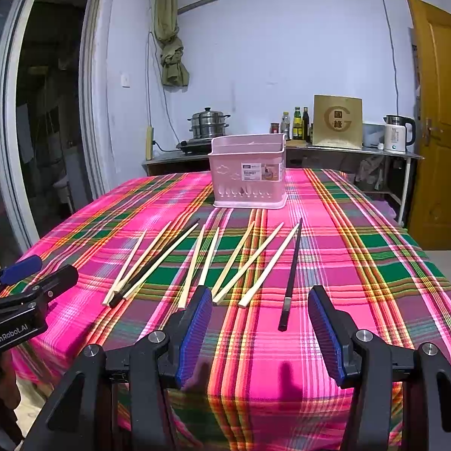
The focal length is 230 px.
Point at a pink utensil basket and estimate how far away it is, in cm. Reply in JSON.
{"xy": [248, 164], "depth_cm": 41.7}
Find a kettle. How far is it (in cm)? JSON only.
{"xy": [396, 140], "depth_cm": 112.2}
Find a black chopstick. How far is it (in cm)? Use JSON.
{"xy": [283, 321], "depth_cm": 19.9}
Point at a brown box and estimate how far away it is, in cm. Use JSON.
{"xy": [338, 115], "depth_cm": 113.7}
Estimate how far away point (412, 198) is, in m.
1.334
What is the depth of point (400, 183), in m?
1.391
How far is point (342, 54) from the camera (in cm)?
127.6
